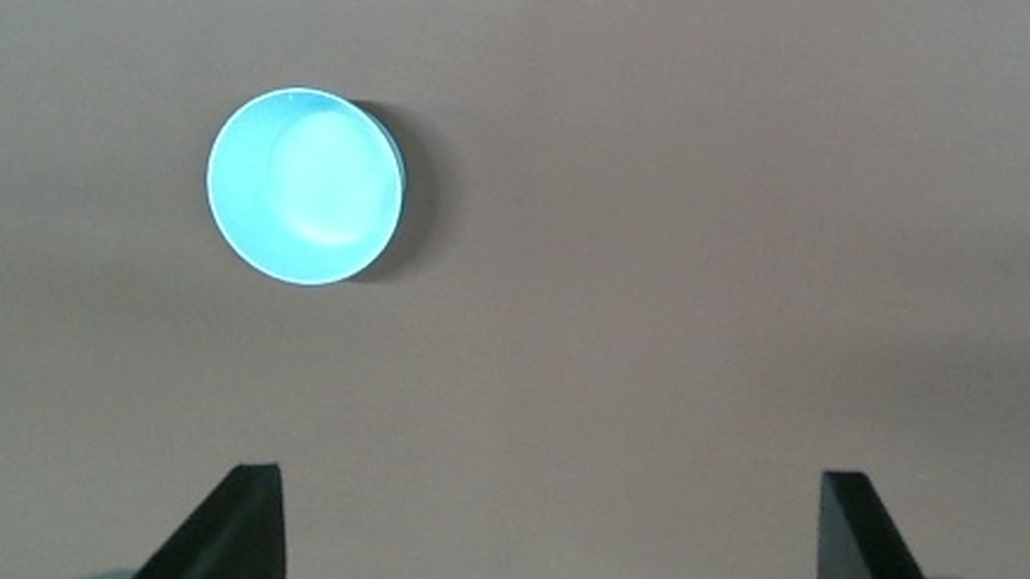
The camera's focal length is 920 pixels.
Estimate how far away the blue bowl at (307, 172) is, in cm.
56.1
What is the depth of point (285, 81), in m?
0.583
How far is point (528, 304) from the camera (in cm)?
59.1
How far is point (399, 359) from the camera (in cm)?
60.3
